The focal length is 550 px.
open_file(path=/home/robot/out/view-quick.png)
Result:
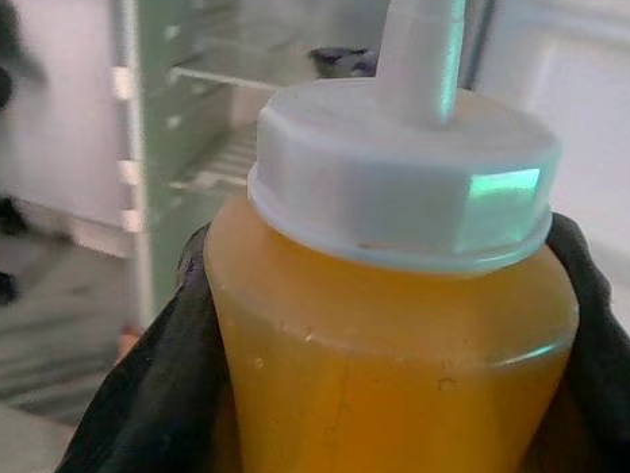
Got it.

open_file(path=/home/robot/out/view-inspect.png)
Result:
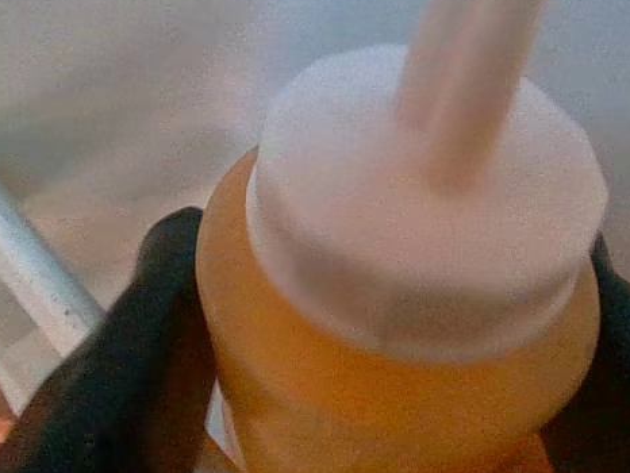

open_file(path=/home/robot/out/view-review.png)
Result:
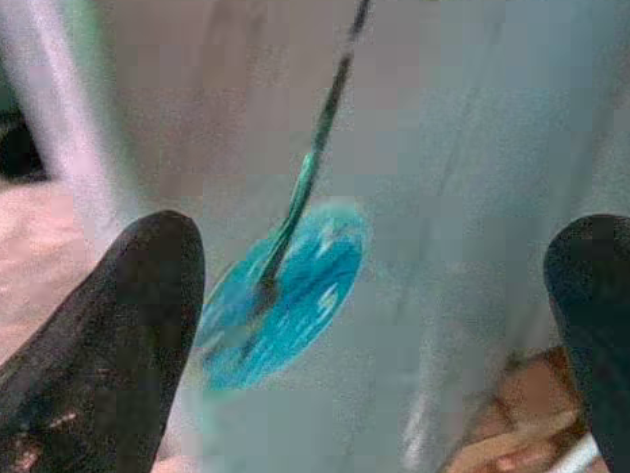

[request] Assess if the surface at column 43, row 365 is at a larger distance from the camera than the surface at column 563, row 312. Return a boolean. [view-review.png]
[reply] False
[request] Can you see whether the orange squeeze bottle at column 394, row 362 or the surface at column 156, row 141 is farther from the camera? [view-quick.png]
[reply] The surface at column 156, row 141.
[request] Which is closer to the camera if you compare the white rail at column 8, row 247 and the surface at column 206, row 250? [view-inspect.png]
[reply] The surface at column 206, row 250.
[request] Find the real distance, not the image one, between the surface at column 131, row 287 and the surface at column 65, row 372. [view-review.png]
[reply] 16 millimeters.
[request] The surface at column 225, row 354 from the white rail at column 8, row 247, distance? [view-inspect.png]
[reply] 66 millimeters.
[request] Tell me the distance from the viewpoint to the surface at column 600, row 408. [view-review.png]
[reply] 83 millimeters.
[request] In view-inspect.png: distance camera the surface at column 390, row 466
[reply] 63 millimeters.
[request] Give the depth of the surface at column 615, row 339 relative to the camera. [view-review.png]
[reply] 78 millimeters.
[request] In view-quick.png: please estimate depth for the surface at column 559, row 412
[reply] 65 millimeters.
